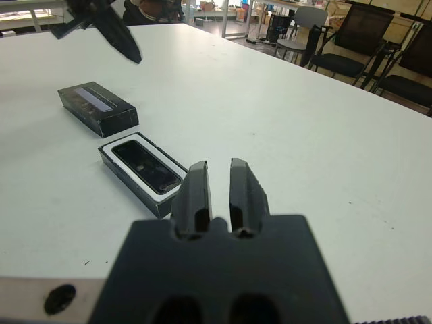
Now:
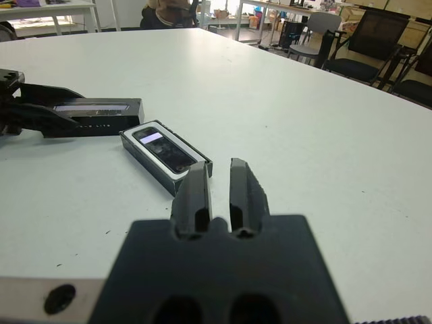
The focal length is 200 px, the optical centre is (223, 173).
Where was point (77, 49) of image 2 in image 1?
[53, 49]
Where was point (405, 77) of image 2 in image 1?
[389, 72]
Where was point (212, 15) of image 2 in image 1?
[198, 7]
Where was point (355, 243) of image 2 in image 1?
[343, 260]
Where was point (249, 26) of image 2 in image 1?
[236, 19]
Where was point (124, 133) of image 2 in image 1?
[103, 148]
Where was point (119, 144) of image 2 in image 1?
[98, 159]
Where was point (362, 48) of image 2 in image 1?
[348, 43]
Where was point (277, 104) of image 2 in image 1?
[264, 108]
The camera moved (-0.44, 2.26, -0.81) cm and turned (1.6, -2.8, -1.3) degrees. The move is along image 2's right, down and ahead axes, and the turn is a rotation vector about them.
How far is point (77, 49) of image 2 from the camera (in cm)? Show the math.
Same point in image 1: (53, 49)
Lens distortion: small
Corrected for the turn = (53, 49) rotated by (-1.6, 2.8, 1.3) degrees = (74, 58)
Parallax in y = 58 - 49 = 9 px, too small to triangulate
Estimated depth ≈ 51.3 cm
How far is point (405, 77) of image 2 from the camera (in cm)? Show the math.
Same point in image 1: (389, 72)
Lens distortion: too large to triangulate
Estimated depth ≈ 185.5 cm
